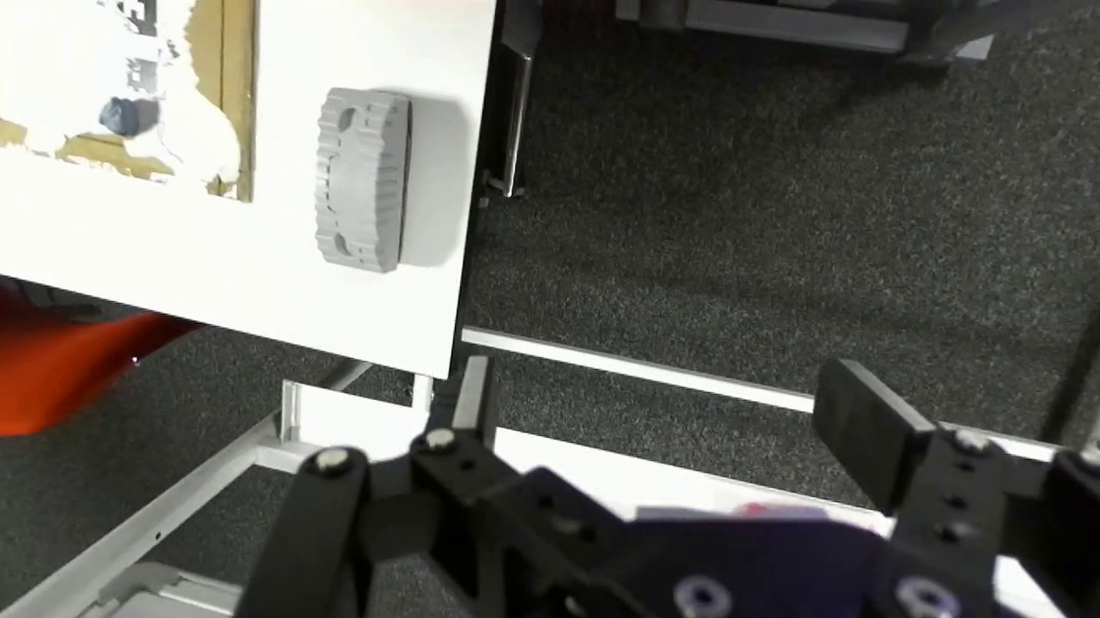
| the grey eraser at (x=360, y=180) max extent (mm) | 132 |
| the grey eraser at (x=360, y=180) width, estimated (mm) | 65 |
| the white table at (x=259, y=257) distance from lens (mm) | 527 |
